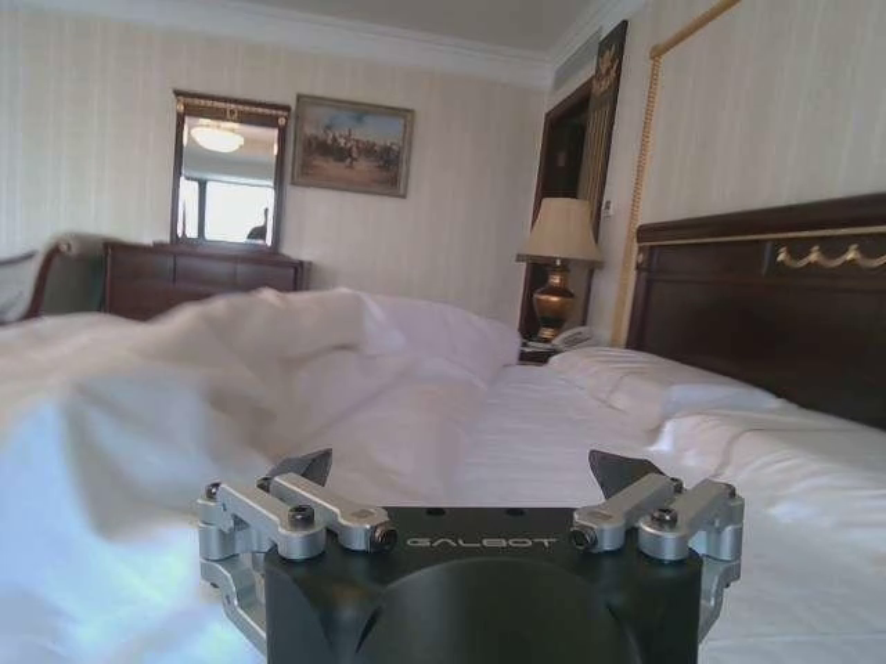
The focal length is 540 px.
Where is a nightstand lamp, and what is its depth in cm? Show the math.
Pixel: (561, 238)
Edge pixels: (546, 198), (571, 307)
Apparent span = sqrt((571 - 546)**2 + (307 - 198)**2) = 112 px
Real span ~ 55.4 cm
Distance from the camera = focal length * real span / apparent span = 540 * 55.4 / 112 = 267.1 cm
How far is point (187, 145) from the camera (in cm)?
355.2
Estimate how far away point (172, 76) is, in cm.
350.6
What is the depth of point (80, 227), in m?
3.56
